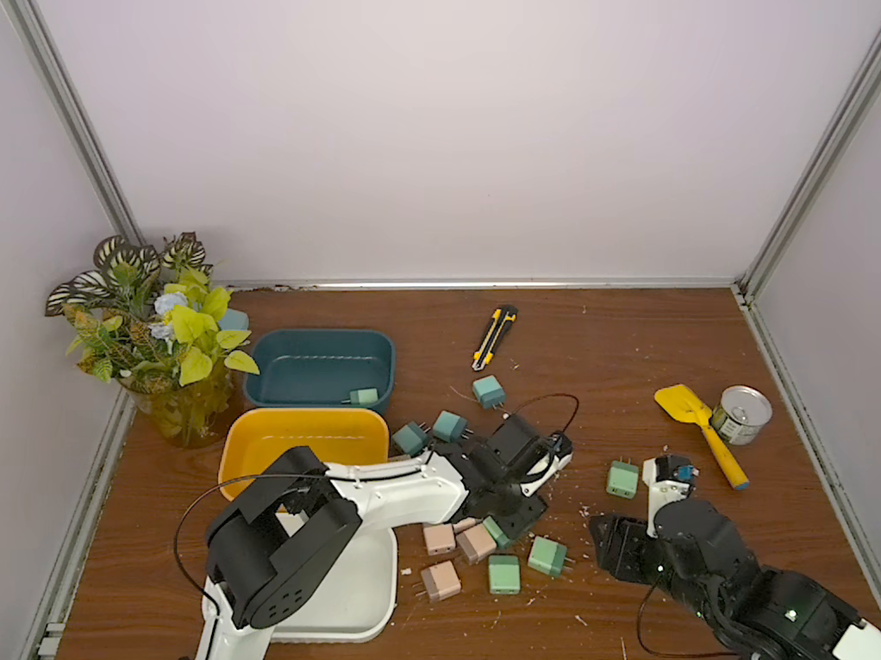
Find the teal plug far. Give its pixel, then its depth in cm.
(489, 391), 104.4 cm
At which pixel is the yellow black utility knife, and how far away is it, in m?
(502, 316), 1.159 m
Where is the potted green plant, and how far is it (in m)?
(150, 324), 0.870 m
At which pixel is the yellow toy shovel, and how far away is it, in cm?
(675, 401), 104.8 cm
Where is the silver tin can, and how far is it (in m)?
(742, 410), 0.975 m
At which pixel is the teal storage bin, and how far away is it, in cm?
(287, 367), 110.0 cm
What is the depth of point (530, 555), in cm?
86.7
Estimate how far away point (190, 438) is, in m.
1.00
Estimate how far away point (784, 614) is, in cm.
53.4
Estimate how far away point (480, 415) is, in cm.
104.0
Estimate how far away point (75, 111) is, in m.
0.95
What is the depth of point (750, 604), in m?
0.56
